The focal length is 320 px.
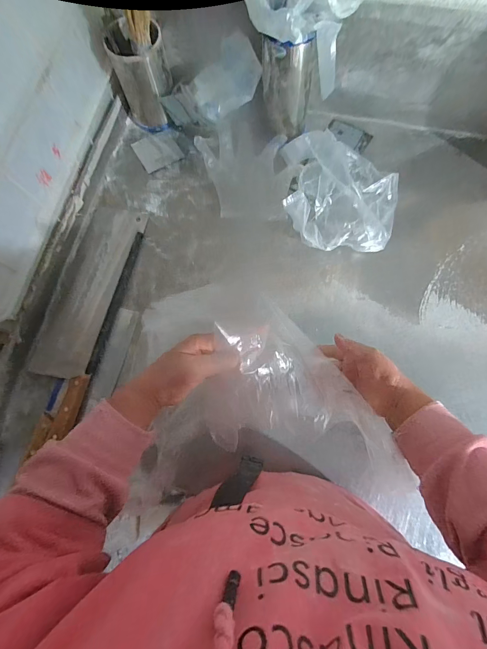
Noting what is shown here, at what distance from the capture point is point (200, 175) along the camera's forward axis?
676mm

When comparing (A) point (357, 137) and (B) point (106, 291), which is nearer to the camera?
(B) point (106, 291)

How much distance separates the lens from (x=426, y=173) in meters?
0.66

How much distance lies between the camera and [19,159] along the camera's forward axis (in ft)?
1.65

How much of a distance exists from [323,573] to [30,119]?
68.8 centimetres

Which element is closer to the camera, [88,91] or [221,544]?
[221,544]

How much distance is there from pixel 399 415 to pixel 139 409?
310mm

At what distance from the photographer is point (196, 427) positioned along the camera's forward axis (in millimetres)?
478

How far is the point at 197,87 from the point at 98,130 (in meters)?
0.22

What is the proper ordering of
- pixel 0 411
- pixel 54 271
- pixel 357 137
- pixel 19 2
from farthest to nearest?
pixel 357 137, pixel 54 271, pixel 0 411, pixel 19 2

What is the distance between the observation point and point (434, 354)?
0.56 meters

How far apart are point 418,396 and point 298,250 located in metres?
0.34

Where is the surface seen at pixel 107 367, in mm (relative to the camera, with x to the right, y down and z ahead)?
(-240, 77, 569)

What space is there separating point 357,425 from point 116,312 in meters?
0.45

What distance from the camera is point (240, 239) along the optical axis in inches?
24.62

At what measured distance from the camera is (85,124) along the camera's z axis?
0.62 meters

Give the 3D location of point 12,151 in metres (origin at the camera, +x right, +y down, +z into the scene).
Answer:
(-0.350, -0.261, 0.488)

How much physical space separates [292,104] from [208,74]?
0.18 m

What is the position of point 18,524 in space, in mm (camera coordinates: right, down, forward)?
(-195, 173, 279)

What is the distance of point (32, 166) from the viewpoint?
0.53 metres

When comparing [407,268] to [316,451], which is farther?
[407,268]

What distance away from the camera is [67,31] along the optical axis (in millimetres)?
538

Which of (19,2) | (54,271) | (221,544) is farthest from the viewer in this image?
(54,271)
